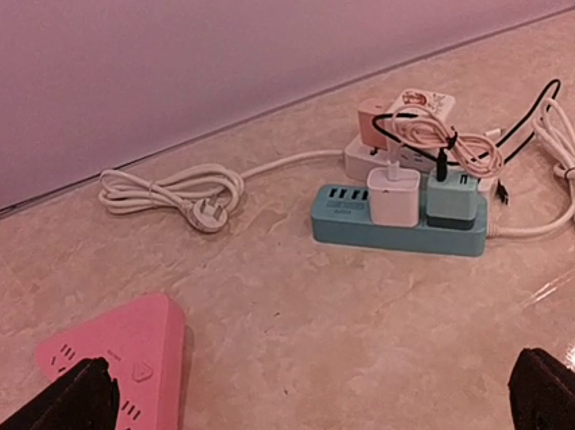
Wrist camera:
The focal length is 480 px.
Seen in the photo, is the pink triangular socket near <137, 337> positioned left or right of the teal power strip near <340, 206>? left
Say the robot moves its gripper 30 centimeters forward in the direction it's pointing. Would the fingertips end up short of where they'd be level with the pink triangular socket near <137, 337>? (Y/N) N
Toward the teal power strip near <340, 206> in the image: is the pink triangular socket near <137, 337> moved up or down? up
